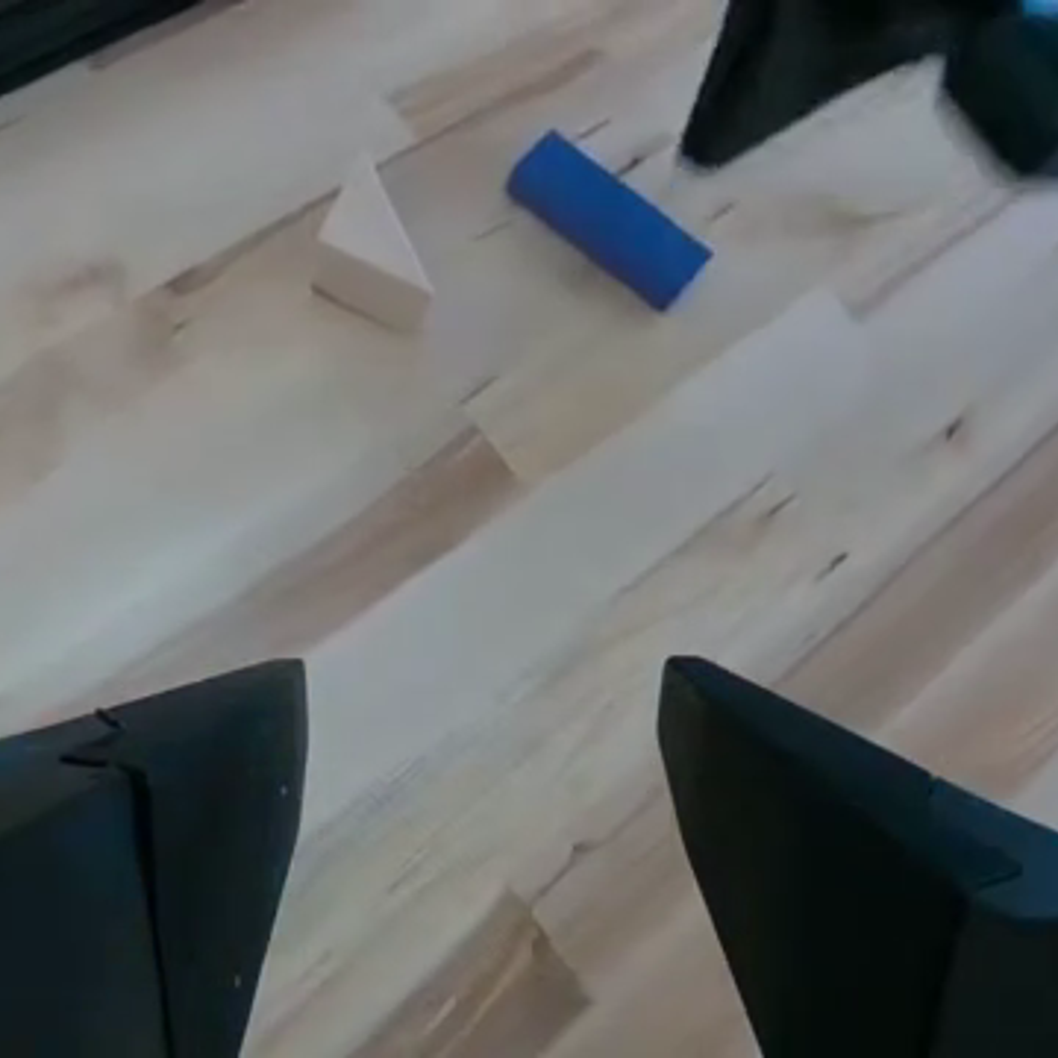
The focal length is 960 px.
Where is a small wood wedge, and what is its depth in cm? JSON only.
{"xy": [374, 254], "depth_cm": 30.7}
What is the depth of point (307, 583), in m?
0.301
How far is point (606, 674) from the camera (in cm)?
30.5
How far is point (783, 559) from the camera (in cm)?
32.6
